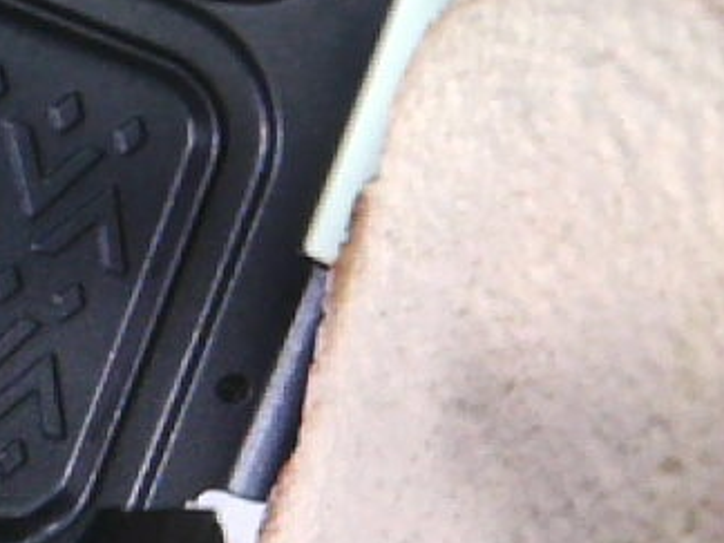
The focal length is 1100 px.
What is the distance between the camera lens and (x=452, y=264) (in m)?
0.169

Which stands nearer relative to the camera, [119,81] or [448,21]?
[448,21]

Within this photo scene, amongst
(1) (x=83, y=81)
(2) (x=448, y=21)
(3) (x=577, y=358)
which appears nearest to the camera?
(3) (x=577, y=358)

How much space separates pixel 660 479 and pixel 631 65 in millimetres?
53

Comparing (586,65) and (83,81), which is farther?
(83,81)

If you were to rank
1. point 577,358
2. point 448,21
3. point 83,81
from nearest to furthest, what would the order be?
point 577,358 → point 448,21 → point 83,81

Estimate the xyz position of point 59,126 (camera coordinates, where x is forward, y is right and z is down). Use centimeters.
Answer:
(20.8, -5.5, -2.6)

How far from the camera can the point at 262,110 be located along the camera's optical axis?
0.217 metres

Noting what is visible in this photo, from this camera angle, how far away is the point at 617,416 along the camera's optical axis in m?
0.137

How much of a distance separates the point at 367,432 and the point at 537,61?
67 millimetres

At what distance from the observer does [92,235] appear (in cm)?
21.4

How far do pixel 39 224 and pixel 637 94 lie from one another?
0.392 ft

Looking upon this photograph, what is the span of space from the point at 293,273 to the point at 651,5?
10.5 centimetres

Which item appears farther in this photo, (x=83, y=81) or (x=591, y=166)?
(x=83, y=81)

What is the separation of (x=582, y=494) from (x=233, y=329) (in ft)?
0.331

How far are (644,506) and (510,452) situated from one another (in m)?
0.025

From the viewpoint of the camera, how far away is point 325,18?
0.216 meters

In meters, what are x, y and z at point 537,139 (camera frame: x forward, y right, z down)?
(0.155, 0.025, -0.019)

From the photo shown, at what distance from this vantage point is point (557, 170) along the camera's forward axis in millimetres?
151

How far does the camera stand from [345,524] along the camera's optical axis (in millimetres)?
185

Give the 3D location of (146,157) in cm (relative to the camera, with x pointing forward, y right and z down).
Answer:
(21.4, -4.0, -2.1)

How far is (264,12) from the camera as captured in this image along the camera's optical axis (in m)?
0.212

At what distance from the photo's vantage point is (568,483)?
14.3 centimetres
